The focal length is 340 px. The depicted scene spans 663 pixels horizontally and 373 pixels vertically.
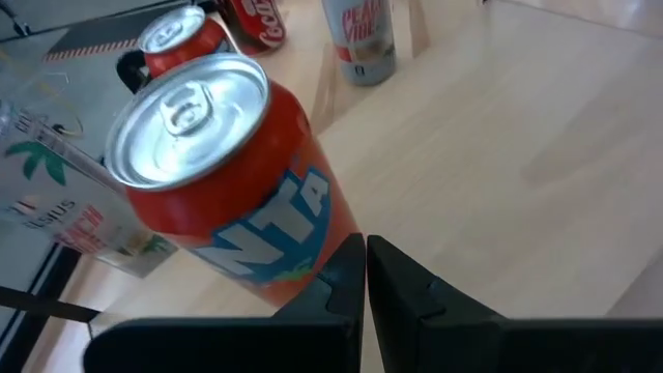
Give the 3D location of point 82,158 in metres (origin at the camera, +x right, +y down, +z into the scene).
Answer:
(-0.161, -0.020, 0.213)

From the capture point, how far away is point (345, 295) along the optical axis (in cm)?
6.5

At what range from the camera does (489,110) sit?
226 millimetres

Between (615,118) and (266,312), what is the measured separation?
235 mm

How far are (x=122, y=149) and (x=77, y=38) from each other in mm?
3659

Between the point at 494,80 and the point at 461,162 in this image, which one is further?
the point at 494,80

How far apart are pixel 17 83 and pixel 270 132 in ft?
11.938

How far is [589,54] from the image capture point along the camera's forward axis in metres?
0.229

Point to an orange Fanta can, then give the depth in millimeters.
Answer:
(224, 177), 97 millimeters

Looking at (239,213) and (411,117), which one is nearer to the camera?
(239,213)

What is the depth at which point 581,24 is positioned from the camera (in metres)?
0.247

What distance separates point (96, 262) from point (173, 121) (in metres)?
0.275

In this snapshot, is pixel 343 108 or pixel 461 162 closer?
pixel 461 162

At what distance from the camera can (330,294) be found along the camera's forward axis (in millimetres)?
66

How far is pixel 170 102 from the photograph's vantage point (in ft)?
0.358

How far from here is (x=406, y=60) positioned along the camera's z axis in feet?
1.127

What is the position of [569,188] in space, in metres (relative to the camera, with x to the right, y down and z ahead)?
(0.129, -0.001, 0.183)

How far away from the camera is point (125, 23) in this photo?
2.733 m
